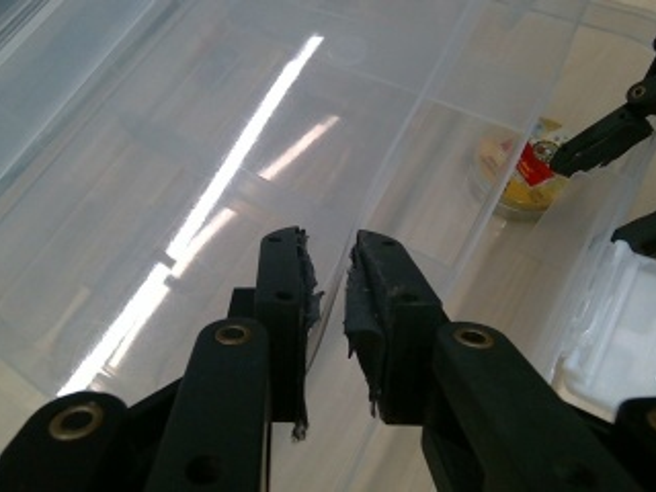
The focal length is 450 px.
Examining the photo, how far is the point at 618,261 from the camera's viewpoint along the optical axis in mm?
205

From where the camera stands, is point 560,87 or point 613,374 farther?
point 560,87

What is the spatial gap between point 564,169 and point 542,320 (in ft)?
0.32

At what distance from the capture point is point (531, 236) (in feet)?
1.02

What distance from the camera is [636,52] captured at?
0.37m

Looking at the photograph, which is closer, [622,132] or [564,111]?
[622,132]

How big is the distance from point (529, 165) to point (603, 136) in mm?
79

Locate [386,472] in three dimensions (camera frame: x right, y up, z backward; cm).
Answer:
(3.3, -13.0, -25.7)

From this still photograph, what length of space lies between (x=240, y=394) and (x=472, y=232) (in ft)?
0.88

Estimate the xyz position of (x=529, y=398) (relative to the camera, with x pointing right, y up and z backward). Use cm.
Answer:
(2.7, -2.0, -6.1)

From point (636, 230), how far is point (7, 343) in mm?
366

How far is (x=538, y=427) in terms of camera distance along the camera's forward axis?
56 millimetres

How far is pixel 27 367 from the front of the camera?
275 mm

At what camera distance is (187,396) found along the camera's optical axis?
0.06 metres

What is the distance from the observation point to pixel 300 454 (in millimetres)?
263

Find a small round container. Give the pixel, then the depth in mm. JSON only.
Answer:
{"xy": [517, 175], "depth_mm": 307}

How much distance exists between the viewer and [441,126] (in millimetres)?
354

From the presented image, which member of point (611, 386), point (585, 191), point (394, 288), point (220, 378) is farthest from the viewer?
point (585, 191)
